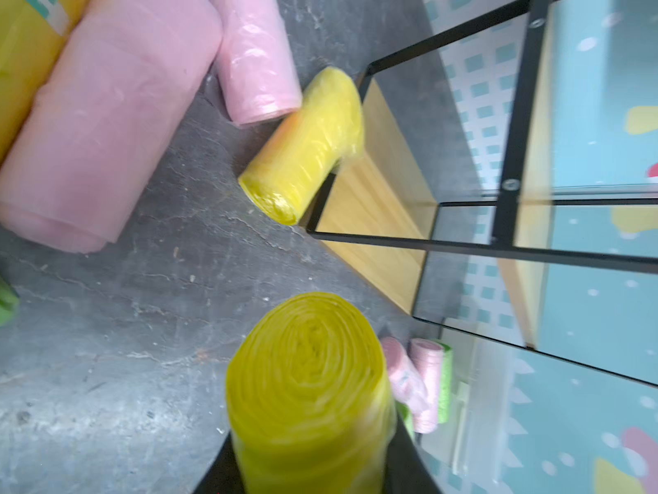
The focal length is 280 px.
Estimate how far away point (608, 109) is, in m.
0.52
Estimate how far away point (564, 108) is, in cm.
54.8
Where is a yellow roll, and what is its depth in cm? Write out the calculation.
Pixel: (308, 385)
Edge pixels: (225, 392), (391, 392)
Apparent size = 391 - 225 = 166 px
Real size ≈ 4.0 cm
Distance from the camera = focal length × real size / apparent size = 280 × 4.0 / 166 = 6.7 cm
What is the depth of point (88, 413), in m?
0.16
